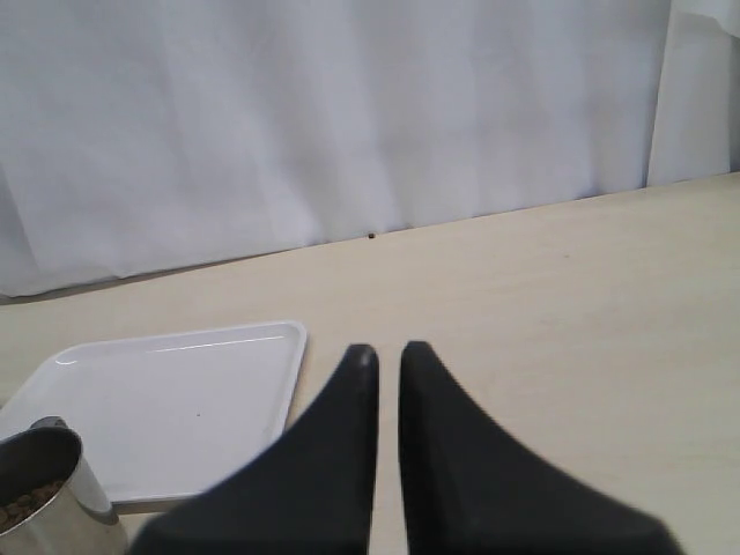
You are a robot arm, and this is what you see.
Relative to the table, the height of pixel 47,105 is 218 mm.
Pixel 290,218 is 44 mm above the table.
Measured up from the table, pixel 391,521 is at 0 mm.
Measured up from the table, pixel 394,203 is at 39 mm.
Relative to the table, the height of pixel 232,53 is 236 mm.
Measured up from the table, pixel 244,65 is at 223 mm.
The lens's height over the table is 293 mm.
